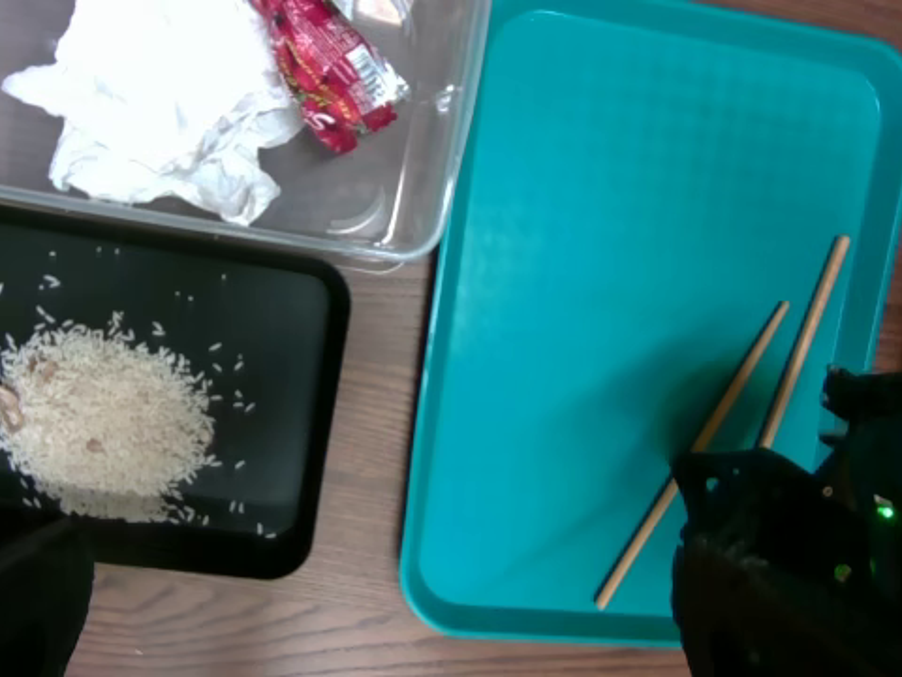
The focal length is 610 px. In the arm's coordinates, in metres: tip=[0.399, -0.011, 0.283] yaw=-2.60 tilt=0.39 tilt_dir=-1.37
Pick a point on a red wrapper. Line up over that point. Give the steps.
Red wrapper: pixel (348, 85)
Spot straight below the gripper: (321, 355)
Gap right in the picture ≈ 0.015 m
Gap up in the picture ≈ 0.155 m
Picture right, in the arm's axes = (cos(yaw), sin(yaw)) = (cos(-2.60), sin(-2.60)) = (-0.857, -0.516)
Picture up, in the arm's axes = (-sin(yaw), cos(yaw)) = (0.516, -0.857)
Move = gap right × picture right + gap up × picture up = 0.015 × (-0.857, -0.516) + 0.155 × (0.516, -0.857) = (0.067, -0.141) m
Target = tip + move = (0.399, -0.011) + (0.067, -0.141) = (0.466, -0.152) m
Distance to move = √(0.067² + (-0.141)²) = 0.156 m
Already lined up (within 0.02 m)? 0.156 ≥ 0.02, so no
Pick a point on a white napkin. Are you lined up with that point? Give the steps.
White napkin: pixel (164, 87)
Spot straight below the gripper: (321, 355)
Gap right in the picture ≈ -0.086 m
Gap up in the picture ≈ 0.150 m
Picture right, in the arm's axes = (cos(yaw), sin(yaw)) = (cos(-2.60), sin(-2.60)) = (-0.857, -0.516)
Picture up, in the arm's axes = (-sin(yaw), cos(yaw)) = (0.516, -0.857)
Move = gap right × picture right + gap up × picture up = -0.086 × (-0.857, -0.516) + 0.150 × (0.516, -0.857) = (0.151, -0.084) m
Target = tip + move = (0.399, -0.011) + (0.151, -0.084) = (0.550, -0.095) m
Distance to move = √(0.151² + (-0.084)²) = 0.173 m
Lined up (within 0.02 m)? 0.173 ≥ 0.02, so no
